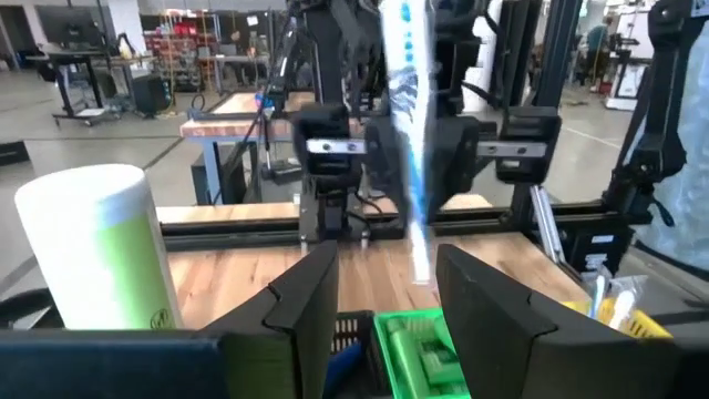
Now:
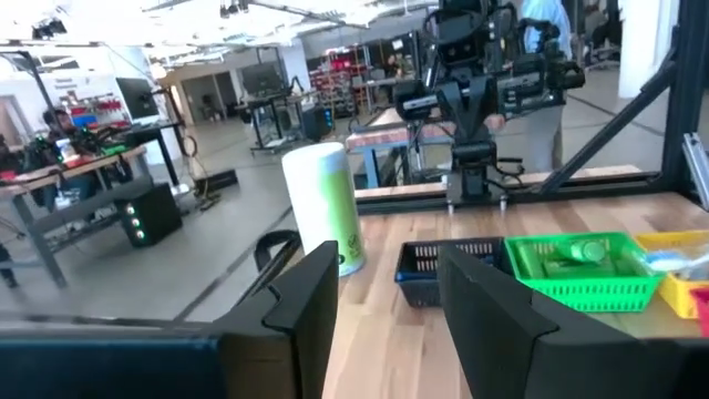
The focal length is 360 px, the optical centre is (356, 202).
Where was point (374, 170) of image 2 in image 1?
[216, 165]
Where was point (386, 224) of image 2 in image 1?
[218, 267]
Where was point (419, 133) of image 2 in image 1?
[270, 129]
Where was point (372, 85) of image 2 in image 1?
[221, 60]
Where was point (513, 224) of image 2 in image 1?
[376, 268]
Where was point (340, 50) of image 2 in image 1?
[185, 13]
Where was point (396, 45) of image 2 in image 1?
[250, 22]
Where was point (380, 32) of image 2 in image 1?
[233, 3]
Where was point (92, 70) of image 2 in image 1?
out of view
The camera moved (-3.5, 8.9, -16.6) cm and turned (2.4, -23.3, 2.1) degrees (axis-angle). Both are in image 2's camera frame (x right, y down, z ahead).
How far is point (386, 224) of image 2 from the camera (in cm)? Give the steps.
Same point in image 1: (218, 267)
Lens distortion: small
Corrected for the turn = (218, 267) rotated by (-2.4, 23.3, -2.1) degrees = (373, 280)
Shift in y = 280 - 224 = 56 px
Pixels from centre = 280 - 202 = 78 px
Depth = (focal length · move down - pixels from centre · move ahead) / shift = (360 · 8.9 - 78 · (-16.6)) / 56 = (3204 - (-1294.8)) / 56 = 4498.8 / 56 = 80.3 cm
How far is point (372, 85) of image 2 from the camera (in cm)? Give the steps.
Same point in image 1: (221, 60)
Lens distortion: small
Corrected for the turn = (221, 60) rotated by (-2.4, 23.3, -2.1) degrees = (370, 88)
Shift in y = 88 - 85 = 3 px, too small to triangulate
Depth ≈ 471.0 cm
